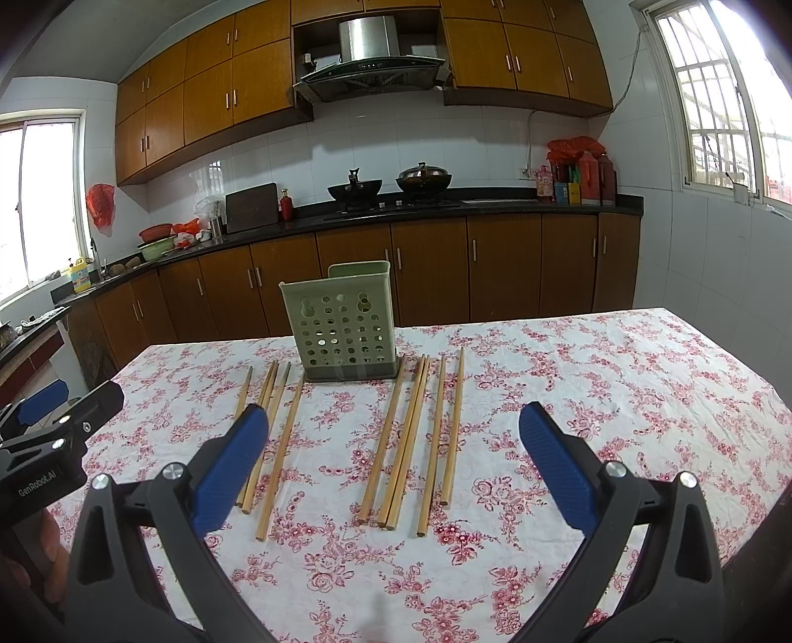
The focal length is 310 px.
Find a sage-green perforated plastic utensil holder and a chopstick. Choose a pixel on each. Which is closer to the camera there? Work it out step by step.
Sage-green perforated plastic utensil holder: at (339, 315), depth ≈ 36.2 cm
Chopstick: at (372, 483), depth ≈ 24.5 cm
Compare the depths: 24.5 < 36.2
Closer: chopstick
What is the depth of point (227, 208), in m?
1.852
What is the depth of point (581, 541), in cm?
15.3
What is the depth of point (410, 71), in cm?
127.0
